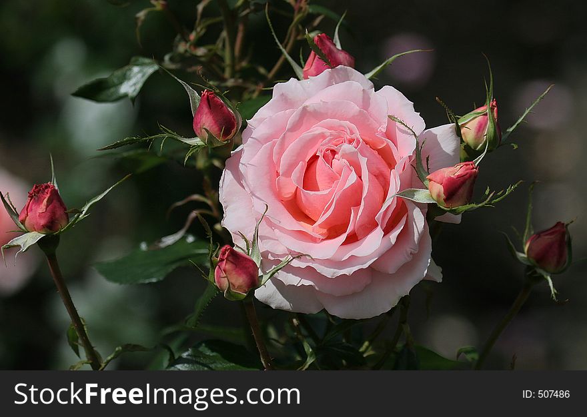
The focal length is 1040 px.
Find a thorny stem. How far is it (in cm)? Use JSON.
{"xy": [72, 311], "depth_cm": 39.3}
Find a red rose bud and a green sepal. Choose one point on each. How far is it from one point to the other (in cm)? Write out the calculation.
Red rose bud: at (235, 273), depth ≈ 35.5 cm
Green sepal: at (418, 151), depth ≈ 35.8 cm
Difference in the image plane ≈ 7.6 cm
Depth difference = 35.8 − 35.5 = 0.3 cm
Total distance = √(difference in the image plane² + depth difference²) = √(7.6² + 0.3²) = 7.6 cm
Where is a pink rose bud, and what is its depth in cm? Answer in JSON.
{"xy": [453, 184], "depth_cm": 35.1}
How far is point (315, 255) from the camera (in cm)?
36.3
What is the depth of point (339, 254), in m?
0.364
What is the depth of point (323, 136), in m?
0.378
